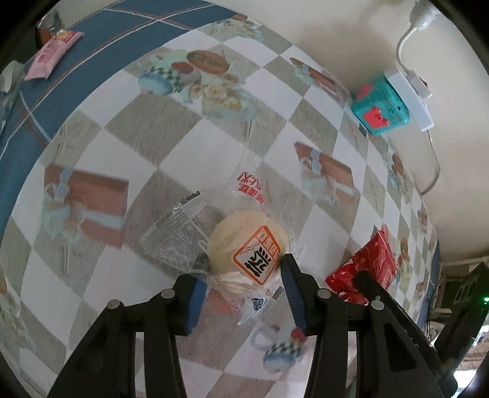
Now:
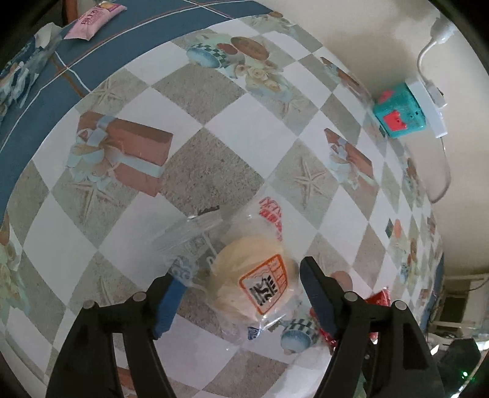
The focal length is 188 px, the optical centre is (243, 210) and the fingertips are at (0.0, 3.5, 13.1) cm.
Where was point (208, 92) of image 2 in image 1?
[161, 126]
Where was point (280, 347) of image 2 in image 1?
[264, 369]
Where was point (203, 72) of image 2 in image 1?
[155, 101]
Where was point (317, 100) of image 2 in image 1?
[285, 111]
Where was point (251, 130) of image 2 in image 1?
[209, 162]
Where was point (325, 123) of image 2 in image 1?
[294, 136]
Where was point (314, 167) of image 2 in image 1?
[283, 190]
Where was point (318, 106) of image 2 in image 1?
[286, 117]
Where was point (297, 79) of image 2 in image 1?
[262, 90]
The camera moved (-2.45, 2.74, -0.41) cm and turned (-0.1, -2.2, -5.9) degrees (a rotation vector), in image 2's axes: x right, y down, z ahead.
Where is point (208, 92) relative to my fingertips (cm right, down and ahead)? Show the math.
In image 1: (161, 126)
Lens distortion: too large to triangulate
Estimated depth: about 14.0 cm
Right of the camera: about -3.1 cm
Down from the camera: about -10.3 cm
From the fingertips = (right, down, depth) - fingertips = (-3.1, -10.3, 14.0) - (0.0, 3.5, 13.1) = (-3.1, -13.8, 0.9) cm
Is that point where the fingertips would close? no
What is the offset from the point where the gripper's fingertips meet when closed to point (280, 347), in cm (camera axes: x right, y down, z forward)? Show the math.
In image 1: (264, 369)
Lens distortion: too large to triangulate
Estimated depth: about 13.6 cm
Right of the camera: about 3.3 cm
Down from the camera: about 12.6 cm
From the fingertips = (right, down, depth) - fingertips = (3.3, 12.6, 13.6) - (0.0, 3.5, 13.1) = (3.3, 9.1, 0.5) cm
Is that point where the fingertips would close? no
